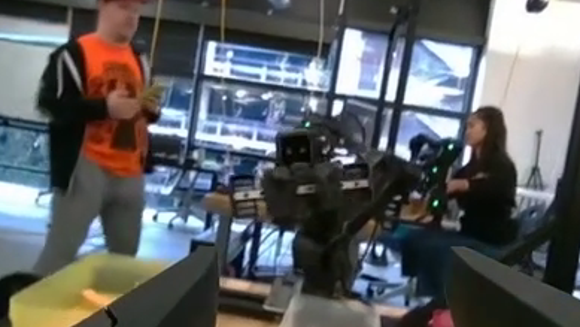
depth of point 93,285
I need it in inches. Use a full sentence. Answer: From where the picture was taken, point 93,285 is about 29.9 inches away.
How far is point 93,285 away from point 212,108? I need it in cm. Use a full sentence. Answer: The distance from point 93,285 to point 212,108 is 409.3 centimetres.
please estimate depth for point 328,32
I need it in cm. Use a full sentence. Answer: In camera coordinates, point 328,32 has a depth of 478.4 centimetres.
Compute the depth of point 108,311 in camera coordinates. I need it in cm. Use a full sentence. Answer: Along the camera's viewing axis, point 108,311 is 7.4 centimetres out.
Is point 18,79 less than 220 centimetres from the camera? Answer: No.
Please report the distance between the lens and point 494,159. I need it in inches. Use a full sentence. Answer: From the lens, point 494,159 is about 98.0 inches away.
